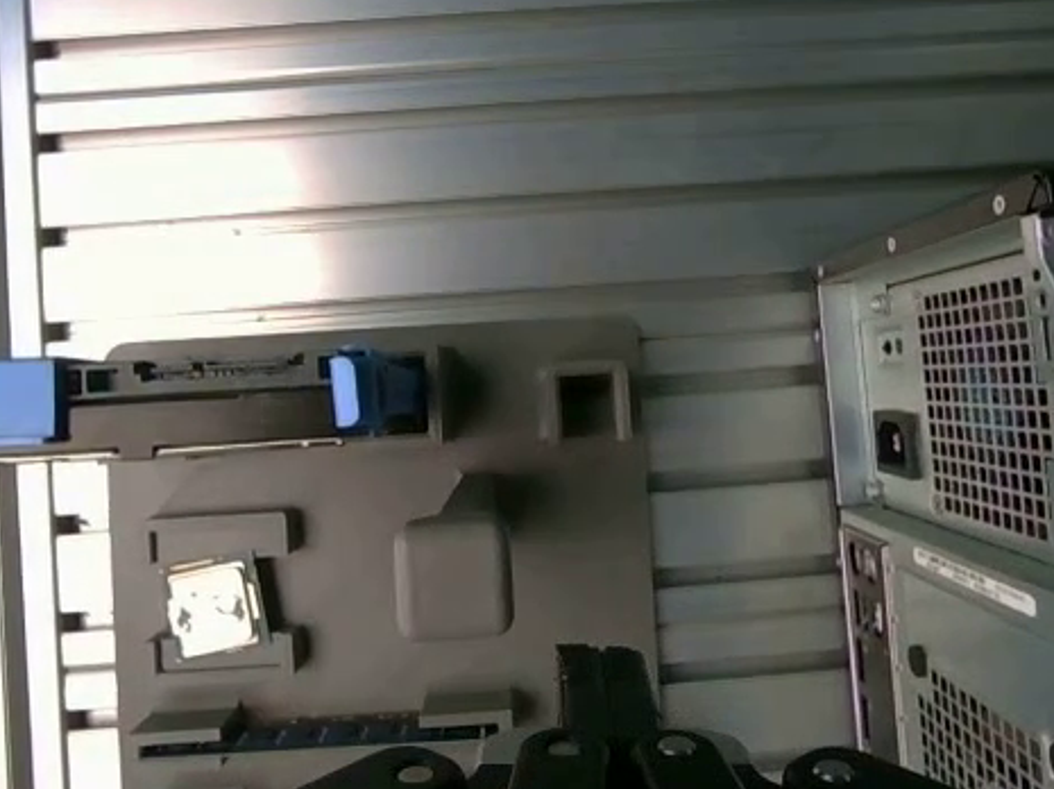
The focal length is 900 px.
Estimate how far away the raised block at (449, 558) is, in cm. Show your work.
Physical span ≈ 2.9 cm
Opposite edges: (395, 562), (510, 555)
Span in pixels = √((510 - 395)² + (562 - 555)²) = 115 px
Depth = focal length · physical span / span in pixels = 900 · 2.9 / 115 = 22.7 cm
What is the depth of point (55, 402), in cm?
21.2
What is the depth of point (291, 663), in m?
0.35
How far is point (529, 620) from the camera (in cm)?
36.5
